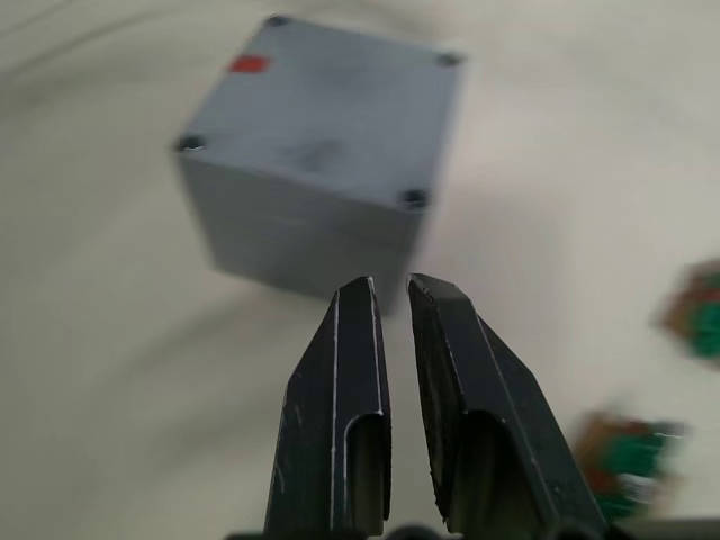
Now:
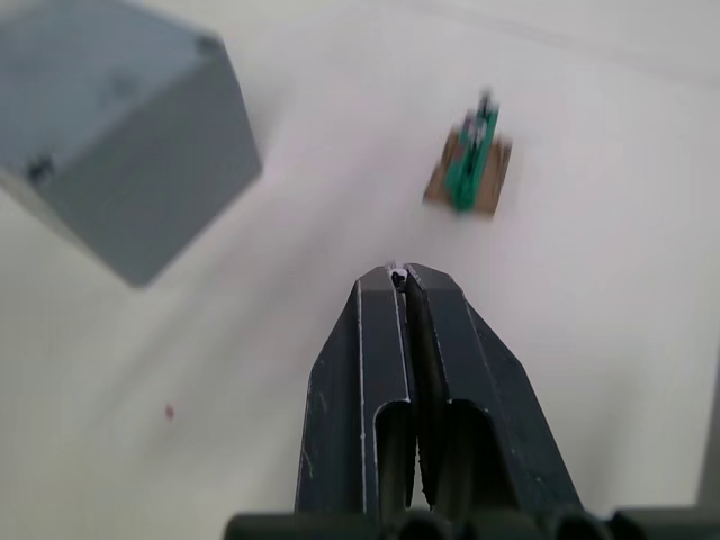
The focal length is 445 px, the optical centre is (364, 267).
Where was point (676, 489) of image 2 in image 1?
out of view
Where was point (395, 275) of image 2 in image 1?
on the gripper
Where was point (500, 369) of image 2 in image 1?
on the gripper
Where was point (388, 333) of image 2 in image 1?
on the gripper
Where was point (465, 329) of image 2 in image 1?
on the gripper
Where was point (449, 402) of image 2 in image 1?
on the gripper
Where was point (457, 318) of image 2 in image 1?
on the gripper
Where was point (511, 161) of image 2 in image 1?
out of view
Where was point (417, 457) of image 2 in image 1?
on the gripper
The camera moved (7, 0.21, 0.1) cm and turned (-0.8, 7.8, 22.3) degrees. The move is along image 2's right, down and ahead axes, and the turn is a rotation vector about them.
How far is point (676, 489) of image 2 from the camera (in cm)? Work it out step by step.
In image 1: out of view, so can't triangulate
Estimated depth ≈ 11.0 cm
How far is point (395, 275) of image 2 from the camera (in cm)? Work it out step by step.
In image 1: it moves with the camera, so can't triangulate
Estimated depth ≈ 9.1 cm
